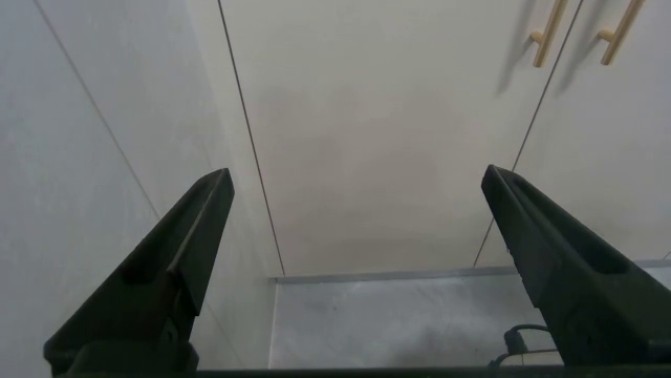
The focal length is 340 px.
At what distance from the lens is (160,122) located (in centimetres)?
28.4

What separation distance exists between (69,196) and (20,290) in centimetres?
5.2

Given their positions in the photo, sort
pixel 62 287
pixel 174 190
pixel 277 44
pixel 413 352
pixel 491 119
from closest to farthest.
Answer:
pixel 62 287 < pixel 174 190 < pixel 277 44 < pixel 491 119 < pixel 413 352

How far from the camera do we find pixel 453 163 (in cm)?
52.6

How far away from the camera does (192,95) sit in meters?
0.35

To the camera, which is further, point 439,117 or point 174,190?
point 439,117

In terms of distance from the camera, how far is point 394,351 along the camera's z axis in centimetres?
69.8

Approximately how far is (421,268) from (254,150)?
435 millimetres

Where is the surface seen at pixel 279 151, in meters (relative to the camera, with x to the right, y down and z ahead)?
(-0.080, -0.058, 0.486)

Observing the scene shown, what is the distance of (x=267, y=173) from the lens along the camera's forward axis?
1.688ft

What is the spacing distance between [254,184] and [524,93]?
0.40m

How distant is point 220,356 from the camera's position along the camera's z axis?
412mm

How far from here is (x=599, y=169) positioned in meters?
0.55

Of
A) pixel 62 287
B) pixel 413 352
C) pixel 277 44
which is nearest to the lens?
pixel 62 287

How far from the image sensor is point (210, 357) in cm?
38.3

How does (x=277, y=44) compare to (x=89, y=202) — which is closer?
(x=89, y=202)

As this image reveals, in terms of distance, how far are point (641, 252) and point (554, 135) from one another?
1.496 feet

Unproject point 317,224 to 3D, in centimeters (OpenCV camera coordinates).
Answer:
(-3.3, 5.4, 60.3)

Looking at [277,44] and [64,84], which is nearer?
[64,84]

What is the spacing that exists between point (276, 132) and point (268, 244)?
246 millimetres

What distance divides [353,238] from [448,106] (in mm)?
294

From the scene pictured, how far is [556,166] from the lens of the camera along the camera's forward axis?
1.784ft

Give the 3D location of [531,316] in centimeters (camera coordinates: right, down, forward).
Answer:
(42.6, 27.0, 74.4)
